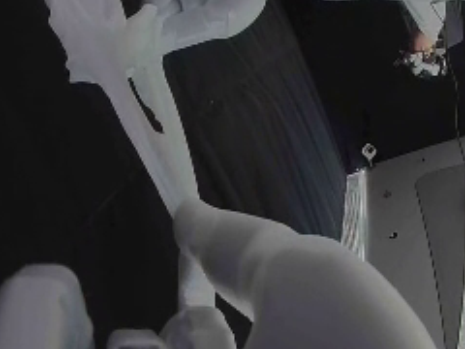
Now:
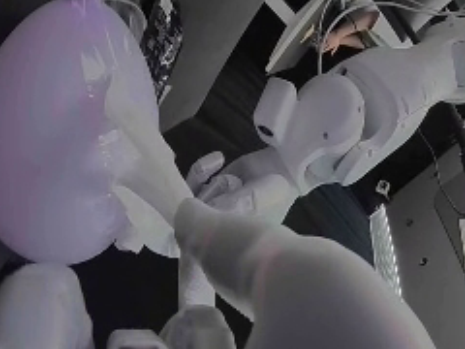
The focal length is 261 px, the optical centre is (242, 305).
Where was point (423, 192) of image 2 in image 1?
[407, 172]
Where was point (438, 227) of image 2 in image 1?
[415, 208]
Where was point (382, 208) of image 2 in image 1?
[363, 172]
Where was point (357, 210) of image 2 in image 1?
[337, 165]
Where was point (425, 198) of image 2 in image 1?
[408, 178]
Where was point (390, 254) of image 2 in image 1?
[363, 220]
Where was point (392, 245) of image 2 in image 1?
[366, 211]
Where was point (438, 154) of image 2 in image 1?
[431, 142]
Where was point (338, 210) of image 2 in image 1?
[318, 153]
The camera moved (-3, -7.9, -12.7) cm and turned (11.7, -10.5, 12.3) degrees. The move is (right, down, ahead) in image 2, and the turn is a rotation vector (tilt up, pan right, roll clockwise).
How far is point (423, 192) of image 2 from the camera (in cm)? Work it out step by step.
Match in image 1: (407, 172)
Lens distortion: too large to triangulate
Depth by eye ≈ 214.4 cm
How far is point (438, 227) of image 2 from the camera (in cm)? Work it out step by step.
Match in image 1: (415, 208)
Lens distortion: too large to triangulate
Depth by eye ≈ 183.1 cm
